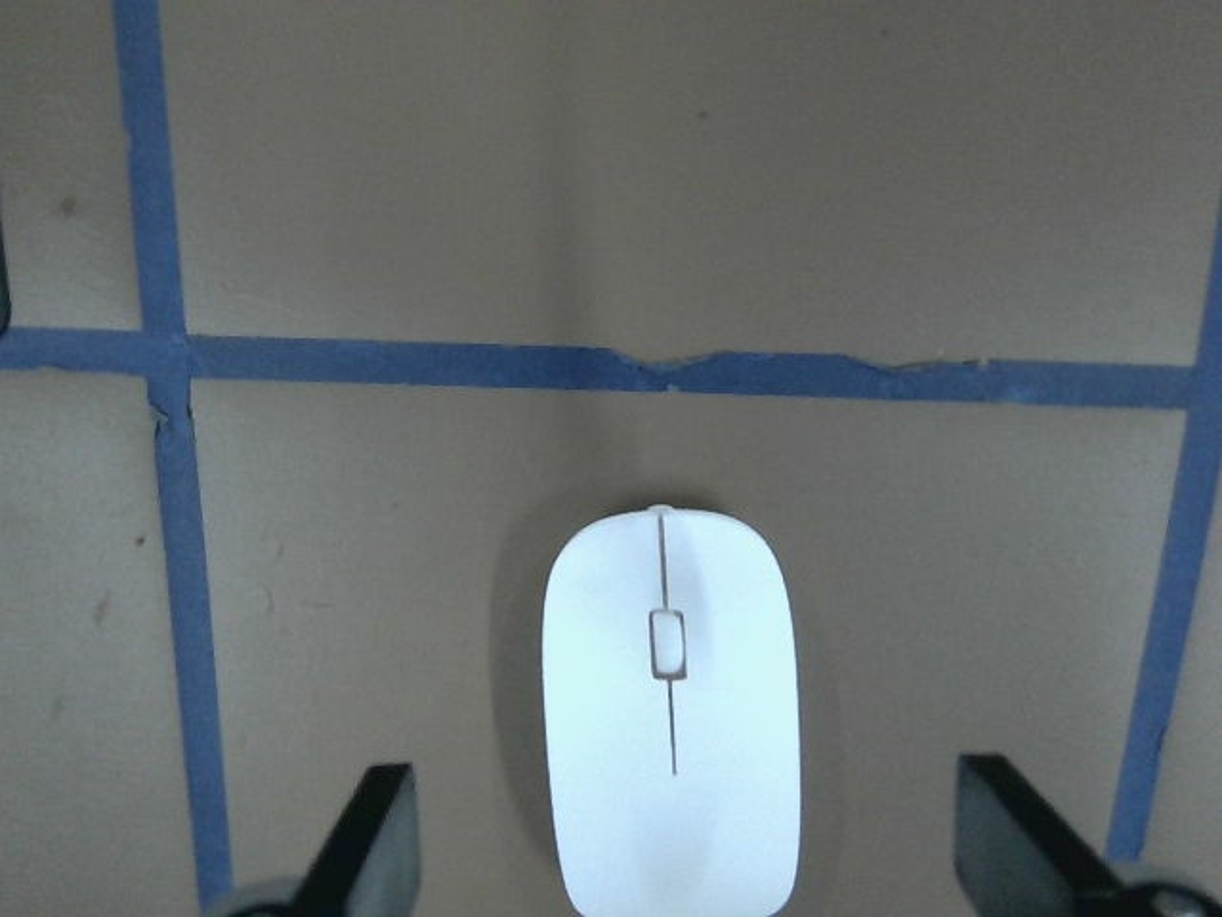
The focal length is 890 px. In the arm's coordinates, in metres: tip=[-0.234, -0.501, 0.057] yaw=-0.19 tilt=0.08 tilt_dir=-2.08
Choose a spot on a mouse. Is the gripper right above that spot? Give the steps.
Mouse: at (669, 707)
Spot straight below the gripper: (672, 688)
Offset right in the image ~ 0.000 m
Offset up in the image ~ -0.004 m
Image right, in the arm's axes = (cos(yaw), sin(yaw)) = (cos(-0.19), sin(-0.19)) = (0.982, -0.189)
Image up, in the arm's axes = (-sin(yaw), cos(yaw)) = (0.189, 0.982)
Move = offset right * image right + offset up * image up = 0.000 * (0.982, -0.189) + (-0.004) * (0.189, 0.982) = (-0.001, -0.004) m
Target = tip + move = (-0.234, -0.501) + (-0.001, -0.004) = (-0.235, -0.505) m
Length of the move = sqrt((-0.001)**2 + (-0.004)**2) = 0.004 m
Lined up (within 0.02 m)? 0.004 < 0.02, so yes
